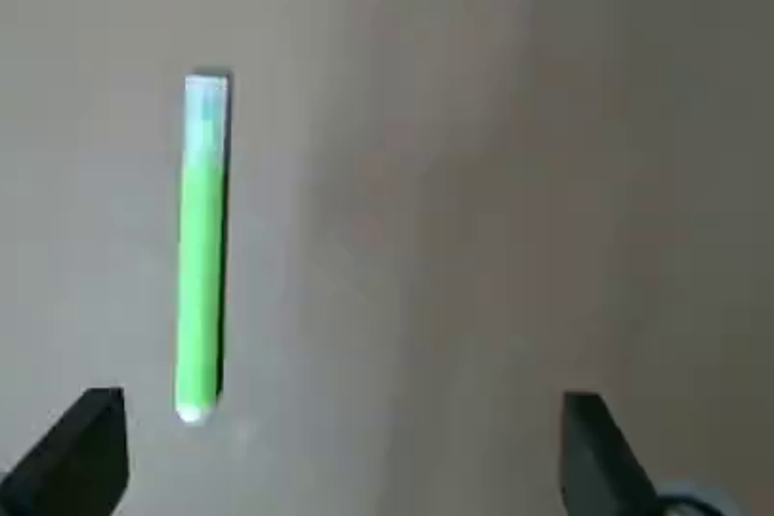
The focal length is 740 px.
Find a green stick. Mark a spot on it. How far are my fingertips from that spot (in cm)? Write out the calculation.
Where the fingertips would meet: pixel (348, 402), depth ≈ 15.6 cm
Green stick: pixel (203, 247), depth ≈ 28.2 cm
Forward = object depth - fingertip depth = 28.2 - 15.6 = 12.6 cm
Right of the fingertips ≈ -6.2 cm
Down from the fingertips ≈ -1.8 cm
Total distance = sqrt(forward^2 + right^2 + down^2) = sqrt(12.6^2 + (-6.2)^2 + (-1.8)^2) = 14.2 cm
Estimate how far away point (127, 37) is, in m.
0.276
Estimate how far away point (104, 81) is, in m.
0.277
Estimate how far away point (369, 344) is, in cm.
28.4
